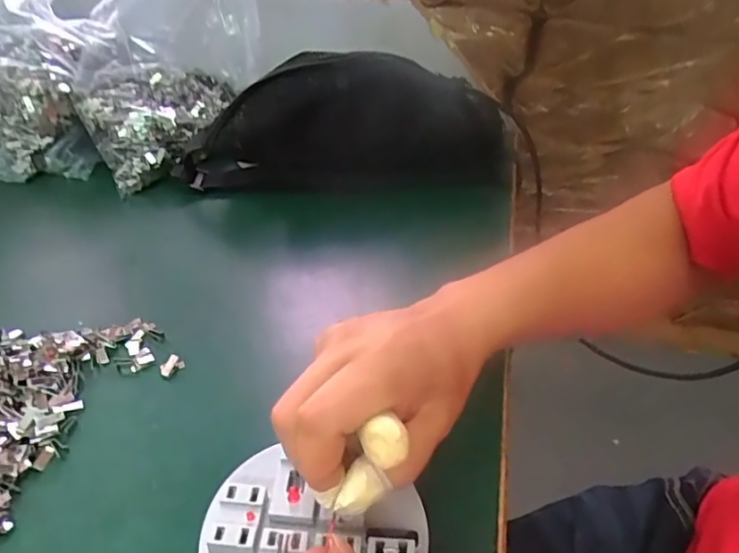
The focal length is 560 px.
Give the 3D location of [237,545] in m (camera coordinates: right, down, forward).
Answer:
(-0.058, 0.119, 0.248)

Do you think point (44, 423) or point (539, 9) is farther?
point (539, 9)

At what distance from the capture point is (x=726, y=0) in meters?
1.077

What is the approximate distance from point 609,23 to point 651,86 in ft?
0.554

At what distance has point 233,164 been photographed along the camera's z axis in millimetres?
523

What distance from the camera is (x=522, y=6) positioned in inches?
45.88

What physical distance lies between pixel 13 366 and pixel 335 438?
0.225 meters

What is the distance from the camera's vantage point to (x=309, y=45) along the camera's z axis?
30.40 inches

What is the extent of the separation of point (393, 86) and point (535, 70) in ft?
2.806

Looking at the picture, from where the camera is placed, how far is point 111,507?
28.0 cm

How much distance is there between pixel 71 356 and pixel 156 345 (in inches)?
1.99

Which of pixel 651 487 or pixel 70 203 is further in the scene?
pixel 70 203

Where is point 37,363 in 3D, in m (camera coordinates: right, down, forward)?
(-0.203, 0.053, 0.343)

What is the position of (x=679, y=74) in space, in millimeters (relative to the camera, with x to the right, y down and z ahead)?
(646, -421, 1167)

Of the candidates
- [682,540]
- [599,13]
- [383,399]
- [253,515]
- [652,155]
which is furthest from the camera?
[652,155]

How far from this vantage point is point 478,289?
32.7 centimetres

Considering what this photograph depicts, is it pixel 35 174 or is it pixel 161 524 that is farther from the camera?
pixel 35 174

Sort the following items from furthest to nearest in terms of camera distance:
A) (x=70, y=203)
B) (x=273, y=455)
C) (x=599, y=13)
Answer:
1. (x=599, y=13)
2. (x=70, y=203)
3. (x=273, y=455)

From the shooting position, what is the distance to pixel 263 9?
2.005ft

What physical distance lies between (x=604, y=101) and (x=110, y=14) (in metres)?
1.023

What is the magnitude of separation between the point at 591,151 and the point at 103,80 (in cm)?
105.9

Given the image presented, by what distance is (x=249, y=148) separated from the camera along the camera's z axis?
50.8cm

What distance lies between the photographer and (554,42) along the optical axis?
3.899 ft
